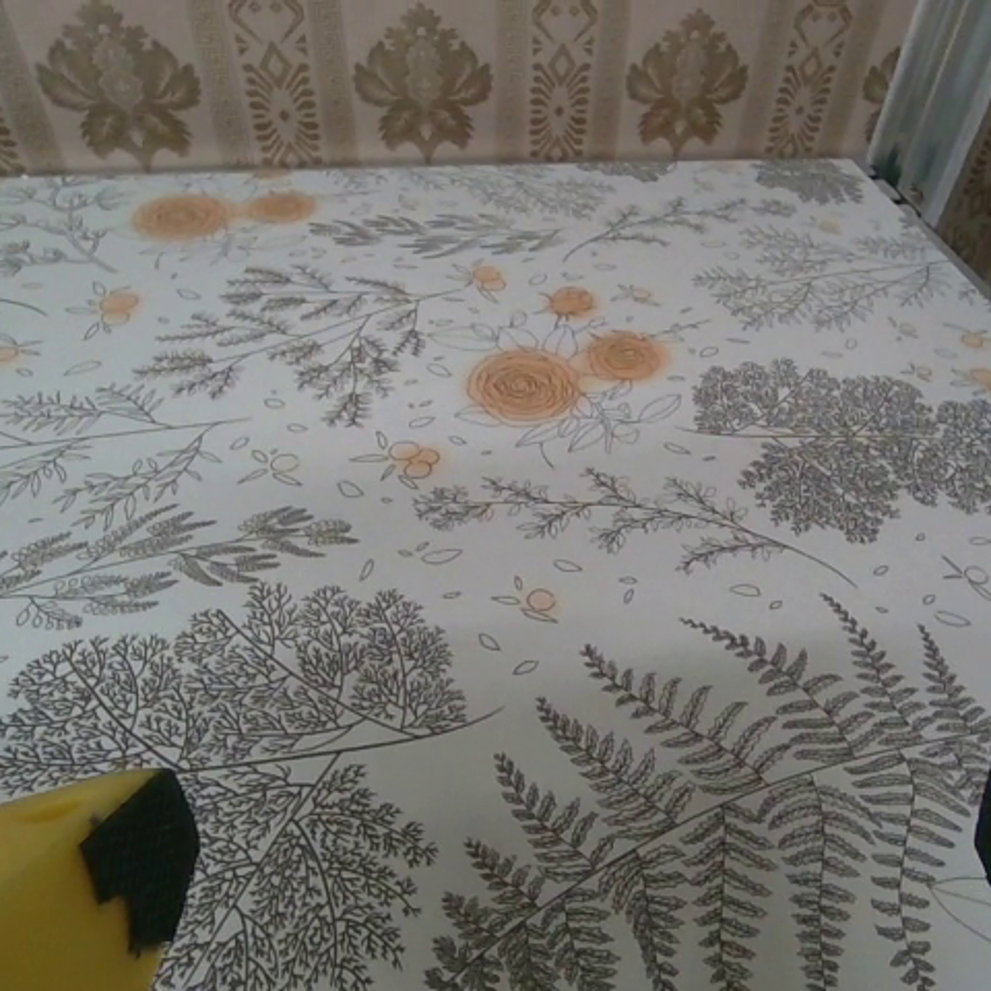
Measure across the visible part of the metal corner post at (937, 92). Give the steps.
Physical size ~ 5.2 cm
Edge pixels: (897, 75), (984, 113)
Apparent size = sqrt((984 - 897)**2 + (113 - 75)**2) = 95 px
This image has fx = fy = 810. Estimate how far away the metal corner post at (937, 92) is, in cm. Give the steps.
Depth = focal length * physical size / apparent size = 810 * 5.2 / 95 = 44.3 cm
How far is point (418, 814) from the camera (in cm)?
18.0
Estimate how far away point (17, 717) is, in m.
0.188
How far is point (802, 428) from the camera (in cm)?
28.3
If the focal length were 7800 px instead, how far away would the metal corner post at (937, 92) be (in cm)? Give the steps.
Depth = focal length * physical size / apparent size = 7800 * 5.2 / 95 = 426.9 cm
